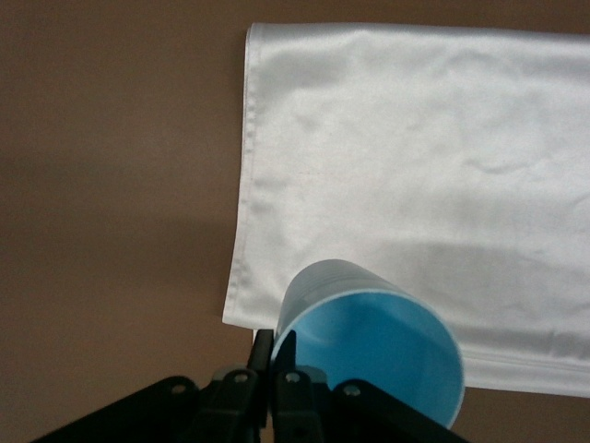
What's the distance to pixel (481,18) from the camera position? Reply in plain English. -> 345 mm or so.
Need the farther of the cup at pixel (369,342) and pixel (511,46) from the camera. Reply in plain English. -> pixel (511,46)
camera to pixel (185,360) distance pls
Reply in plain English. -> Its depth is about 405 mm.
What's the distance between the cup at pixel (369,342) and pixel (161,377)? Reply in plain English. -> approx 306 mm
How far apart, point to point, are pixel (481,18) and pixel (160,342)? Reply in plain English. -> roughly 477 mm
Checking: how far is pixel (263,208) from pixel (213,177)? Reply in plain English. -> ~62 mm
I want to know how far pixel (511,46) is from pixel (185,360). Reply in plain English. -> Close to 467 mm.
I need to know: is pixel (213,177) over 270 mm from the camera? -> yes
